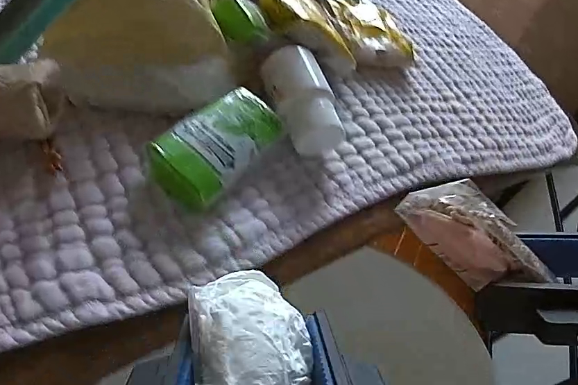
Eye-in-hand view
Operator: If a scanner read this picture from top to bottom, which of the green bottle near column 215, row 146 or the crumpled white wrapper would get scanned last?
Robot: the crumpled white wrapper
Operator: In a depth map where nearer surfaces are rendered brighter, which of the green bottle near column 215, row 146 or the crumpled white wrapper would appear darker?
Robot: the green bottle
